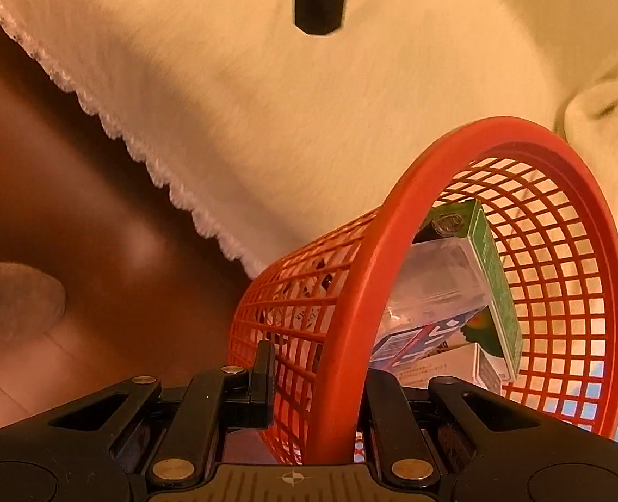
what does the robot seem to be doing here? picking up or moving a basket
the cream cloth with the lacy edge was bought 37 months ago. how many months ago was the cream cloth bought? 37 months ago
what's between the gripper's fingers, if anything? it's gripping the rim of a red plastic basket.
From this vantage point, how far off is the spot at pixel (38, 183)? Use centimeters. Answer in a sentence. Seen from the camera, the spot at pixel (38, 183) lies at a depth of 52.6 centimetres.
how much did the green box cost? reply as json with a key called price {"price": "can't tell from the photo"}
